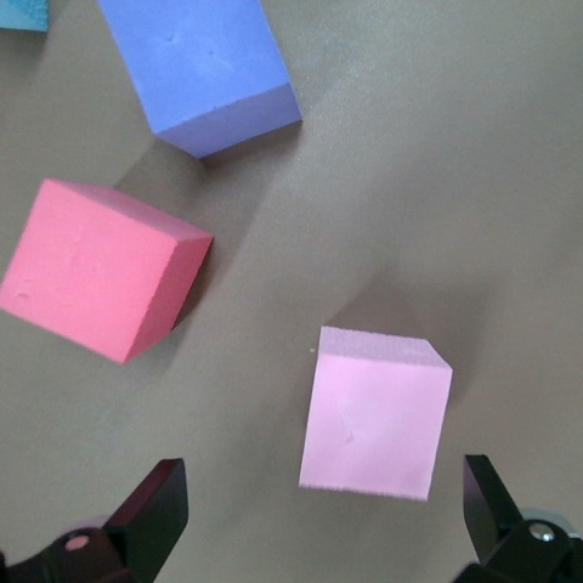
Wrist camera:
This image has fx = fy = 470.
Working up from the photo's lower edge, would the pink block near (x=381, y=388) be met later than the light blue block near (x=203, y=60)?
no
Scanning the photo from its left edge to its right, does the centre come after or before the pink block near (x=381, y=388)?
before
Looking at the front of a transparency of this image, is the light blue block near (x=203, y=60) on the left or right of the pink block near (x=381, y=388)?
left
